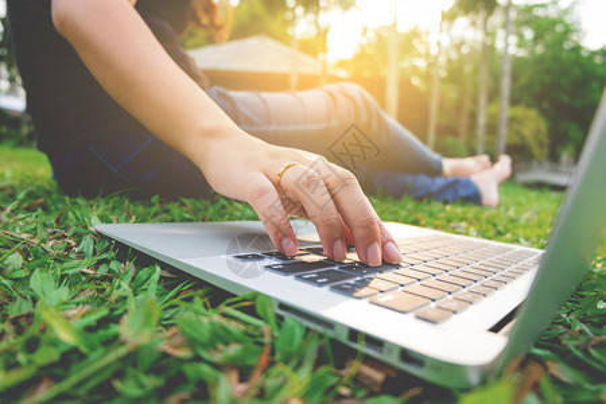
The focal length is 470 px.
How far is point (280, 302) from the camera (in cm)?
23.8
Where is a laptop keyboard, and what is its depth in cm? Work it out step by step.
Pixel: (416, 276)
Opposite edges: (236, 257), (535, 268)
Span in the image = sqrt((535 - 236)**2 + (268 - 257)**2) = 299 px
Real span ~ 18.3 cm
Depth = focal length * real span / span in the image = 470 * 18.3 / 299 = 28.8 cm
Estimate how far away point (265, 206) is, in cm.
31.6
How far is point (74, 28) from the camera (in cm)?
37.4
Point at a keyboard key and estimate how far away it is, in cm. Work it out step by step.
Pixel: (298, 267)
Opposite edges: (265, 268), (334, 265)
Span in the image = sqrt((334 - 265)**2 + (268 - 265)**2) = 69 px
Real span ~ 4.1 cm
Depth = focal length * real span / span in the image = 470 * 4.1 / 69 = 27.9 cm
